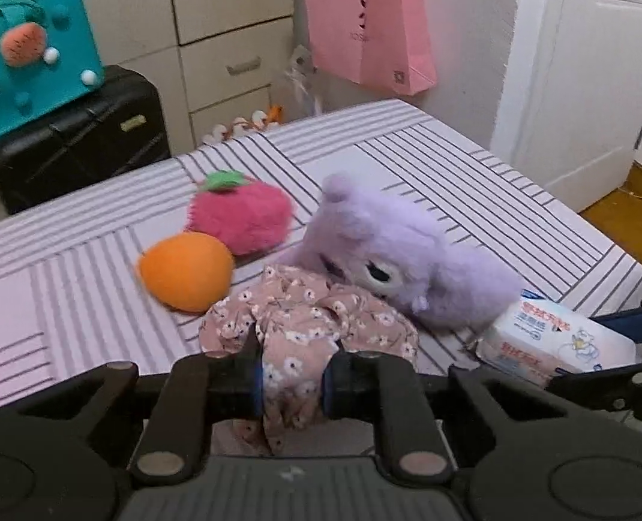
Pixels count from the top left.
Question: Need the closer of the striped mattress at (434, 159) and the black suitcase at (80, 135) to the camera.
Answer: striped mattress

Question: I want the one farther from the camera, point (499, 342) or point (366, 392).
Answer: point (499, 342)

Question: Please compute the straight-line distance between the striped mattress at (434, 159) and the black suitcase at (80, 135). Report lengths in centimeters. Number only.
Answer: 62.5

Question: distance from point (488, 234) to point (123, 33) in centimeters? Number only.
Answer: 89.6

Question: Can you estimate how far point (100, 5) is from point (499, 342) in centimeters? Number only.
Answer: 95.3

